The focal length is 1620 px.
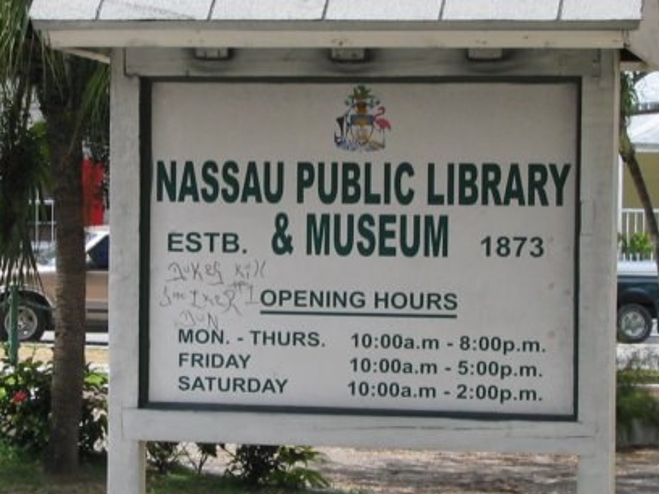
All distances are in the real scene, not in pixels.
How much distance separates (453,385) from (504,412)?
0.18 metres

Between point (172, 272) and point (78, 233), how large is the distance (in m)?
6.47

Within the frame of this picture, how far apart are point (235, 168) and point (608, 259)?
1.24 meters

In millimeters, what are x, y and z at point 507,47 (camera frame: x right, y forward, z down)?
(545, 4958, -609)

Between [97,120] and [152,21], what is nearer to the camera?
[152,21]

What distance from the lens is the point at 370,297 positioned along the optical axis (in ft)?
17.1

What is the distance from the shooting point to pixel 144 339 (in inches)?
210

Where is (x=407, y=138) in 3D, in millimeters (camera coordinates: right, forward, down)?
(251, 5202, -349)

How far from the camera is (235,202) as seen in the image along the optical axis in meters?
5.29

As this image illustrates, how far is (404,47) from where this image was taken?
5062 mm

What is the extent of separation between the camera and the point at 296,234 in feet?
17.2

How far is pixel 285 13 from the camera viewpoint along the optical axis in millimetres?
4888

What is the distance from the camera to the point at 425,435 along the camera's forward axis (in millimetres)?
5120

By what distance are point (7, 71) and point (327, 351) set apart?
5.92 meters

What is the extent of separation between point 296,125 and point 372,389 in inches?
35.0

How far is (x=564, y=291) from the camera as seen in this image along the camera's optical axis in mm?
5111

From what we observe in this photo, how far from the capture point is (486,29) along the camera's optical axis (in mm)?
4762

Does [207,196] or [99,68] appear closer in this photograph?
[207,196]

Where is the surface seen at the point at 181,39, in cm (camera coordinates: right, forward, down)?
(-46, 501, -64)

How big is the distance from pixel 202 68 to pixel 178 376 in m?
1.01
